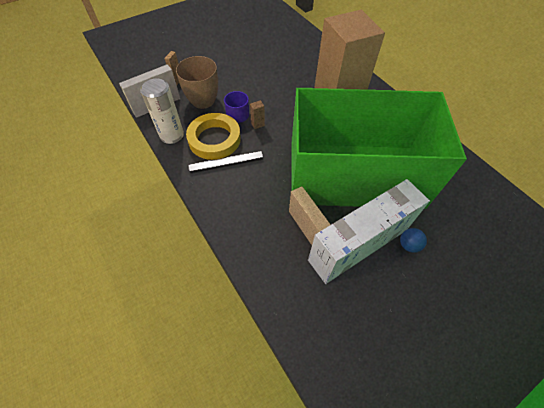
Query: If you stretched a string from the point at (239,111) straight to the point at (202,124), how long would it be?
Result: about 0.086 m
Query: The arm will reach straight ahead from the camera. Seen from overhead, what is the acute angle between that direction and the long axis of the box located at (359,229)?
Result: about 57 degrees
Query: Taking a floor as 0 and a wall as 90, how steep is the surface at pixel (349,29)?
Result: about 0 degrees
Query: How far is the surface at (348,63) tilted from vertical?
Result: about 0 degrees
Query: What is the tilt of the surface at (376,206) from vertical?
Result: about 90 degrees
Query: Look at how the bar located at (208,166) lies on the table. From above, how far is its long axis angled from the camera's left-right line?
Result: about 14 degrees
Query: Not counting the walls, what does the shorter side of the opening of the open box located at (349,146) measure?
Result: about 0.148 m
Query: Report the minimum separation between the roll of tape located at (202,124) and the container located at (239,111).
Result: about 0.007 m
